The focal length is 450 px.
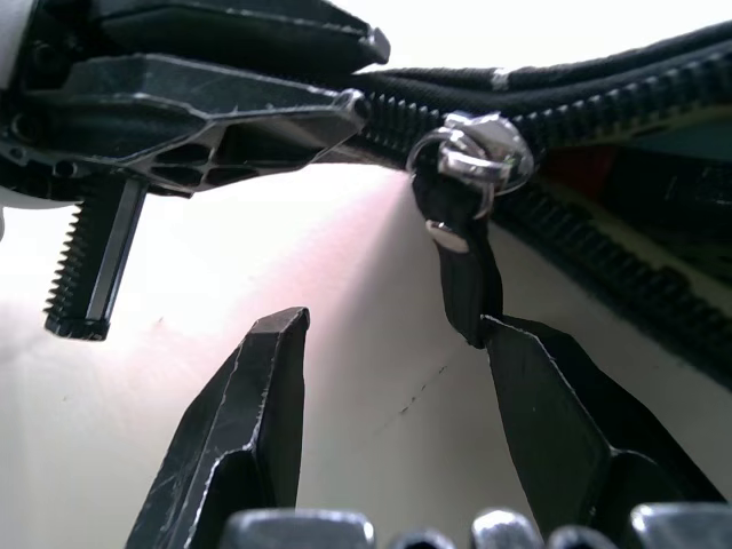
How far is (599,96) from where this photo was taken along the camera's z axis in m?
0.07

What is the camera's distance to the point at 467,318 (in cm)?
9.0

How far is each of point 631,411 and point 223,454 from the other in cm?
5.6

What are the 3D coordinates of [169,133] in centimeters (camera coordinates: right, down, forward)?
(-3.3, -2.5, 7.8)

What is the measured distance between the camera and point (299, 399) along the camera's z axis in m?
0.08

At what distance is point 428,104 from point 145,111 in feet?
0.16

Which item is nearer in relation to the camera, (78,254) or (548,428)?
(548,428)

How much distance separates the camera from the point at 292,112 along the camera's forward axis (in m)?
0.07

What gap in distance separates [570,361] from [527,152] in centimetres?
3.4

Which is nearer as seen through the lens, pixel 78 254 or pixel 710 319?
pixel 710 319

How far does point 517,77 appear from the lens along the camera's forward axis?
7.4cm

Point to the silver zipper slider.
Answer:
(475, 150)

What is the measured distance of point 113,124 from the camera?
0.271ft

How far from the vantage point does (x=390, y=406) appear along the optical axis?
0.11 m

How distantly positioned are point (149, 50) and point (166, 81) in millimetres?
13

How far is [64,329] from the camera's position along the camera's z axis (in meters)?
0.10

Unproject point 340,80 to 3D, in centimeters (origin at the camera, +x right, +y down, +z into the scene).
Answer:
(-0.4, -3.4, 7.7)

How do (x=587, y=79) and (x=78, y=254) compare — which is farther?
(x=78, y=254)
